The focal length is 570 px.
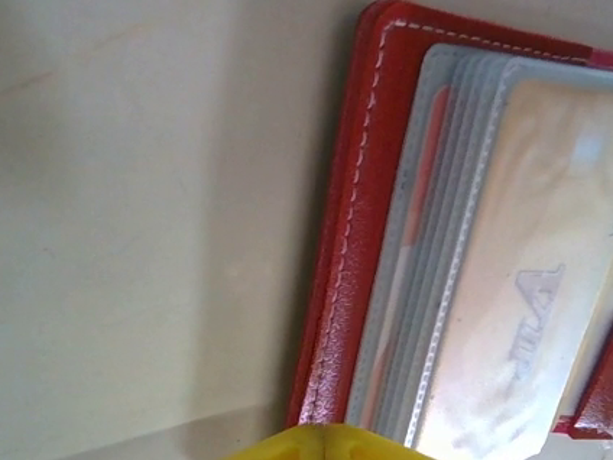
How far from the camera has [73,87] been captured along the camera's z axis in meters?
0.067

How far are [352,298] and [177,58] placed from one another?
4.7 centimetres

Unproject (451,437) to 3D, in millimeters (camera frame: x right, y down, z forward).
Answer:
(30, 43, 115)

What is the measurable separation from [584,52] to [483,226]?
4.0 centimetres

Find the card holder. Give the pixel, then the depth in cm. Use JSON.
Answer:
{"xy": [352, 229], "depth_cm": 9.0}

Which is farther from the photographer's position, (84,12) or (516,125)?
(516,125)

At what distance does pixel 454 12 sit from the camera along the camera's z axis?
0.093 metres

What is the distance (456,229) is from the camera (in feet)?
0.299

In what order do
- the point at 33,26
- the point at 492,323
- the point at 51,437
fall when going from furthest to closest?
the point at 492,323
the point at 51,437
the point at 33,26

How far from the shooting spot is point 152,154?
7.6 centimetres

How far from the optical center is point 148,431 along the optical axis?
9.3 cm

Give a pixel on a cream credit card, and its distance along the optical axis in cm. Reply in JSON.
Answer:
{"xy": [531, 287], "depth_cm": 10.8}

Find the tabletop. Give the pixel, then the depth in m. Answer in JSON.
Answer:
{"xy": [68, 184], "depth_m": 0.071}

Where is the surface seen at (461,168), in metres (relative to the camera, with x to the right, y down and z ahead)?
(0.024, -0.009, 0.088)

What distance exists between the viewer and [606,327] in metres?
0.146

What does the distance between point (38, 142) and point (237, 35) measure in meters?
0.028

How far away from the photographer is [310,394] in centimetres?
10.1

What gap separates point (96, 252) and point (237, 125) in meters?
0.026

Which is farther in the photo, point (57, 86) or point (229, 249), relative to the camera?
point (229, 249)

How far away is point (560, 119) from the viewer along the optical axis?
0.303 feet
